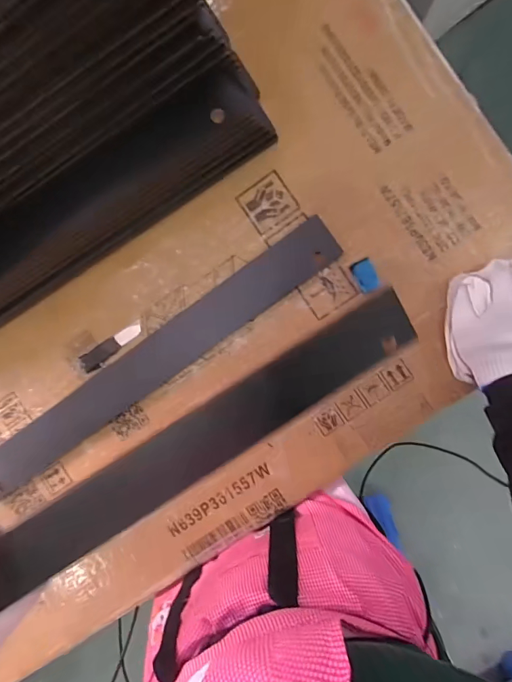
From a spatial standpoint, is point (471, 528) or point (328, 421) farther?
point (471, 528)

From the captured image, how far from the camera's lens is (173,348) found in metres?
0.773

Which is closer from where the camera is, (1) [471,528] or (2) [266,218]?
(2) [266,218]

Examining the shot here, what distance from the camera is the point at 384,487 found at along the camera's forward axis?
1.379 meters

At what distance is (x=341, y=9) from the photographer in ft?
1.522

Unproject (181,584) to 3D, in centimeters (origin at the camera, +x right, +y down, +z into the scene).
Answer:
(-10.0, 32.9, 51.8)

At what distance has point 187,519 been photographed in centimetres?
52.6

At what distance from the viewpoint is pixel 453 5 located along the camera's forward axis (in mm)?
978

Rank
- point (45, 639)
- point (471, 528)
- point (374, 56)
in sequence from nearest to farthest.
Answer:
1. point (374, 56)
2. point (45, 639)
3. point (471, 528)

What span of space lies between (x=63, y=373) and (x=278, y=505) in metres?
0.350

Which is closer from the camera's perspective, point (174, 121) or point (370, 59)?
point (174, 121)

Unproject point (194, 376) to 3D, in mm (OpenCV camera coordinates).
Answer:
(-85, 48, 524)

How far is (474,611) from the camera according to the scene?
1227 millimetres

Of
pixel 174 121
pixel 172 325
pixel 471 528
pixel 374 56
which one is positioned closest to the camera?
pixel 174 121

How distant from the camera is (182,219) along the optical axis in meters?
0.518

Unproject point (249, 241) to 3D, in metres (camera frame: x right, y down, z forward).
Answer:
(-0.009, -0.131, 0.508)

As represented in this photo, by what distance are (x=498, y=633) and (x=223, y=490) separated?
4.095 ft

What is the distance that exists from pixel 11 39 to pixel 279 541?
1.740 ft

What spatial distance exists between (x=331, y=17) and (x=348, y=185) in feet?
0.642

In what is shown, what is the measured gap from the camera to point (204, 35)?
375mm

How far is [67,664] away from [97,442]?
1535mm

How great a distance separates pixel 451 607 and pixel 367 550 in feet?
3.910

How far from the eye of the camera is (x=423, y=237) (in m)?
0.492
